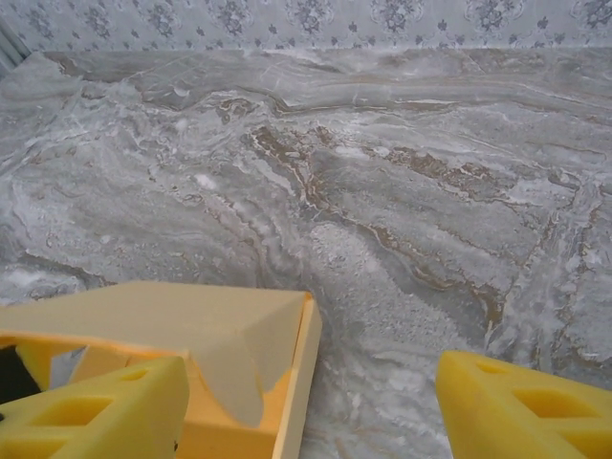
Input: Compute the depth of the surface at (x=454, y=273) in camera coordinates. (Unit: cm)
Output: It's 29.8 cm away.
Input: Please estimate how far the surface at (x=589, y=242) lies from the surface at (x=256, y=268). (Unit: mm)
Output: The distance is about 273 mm.
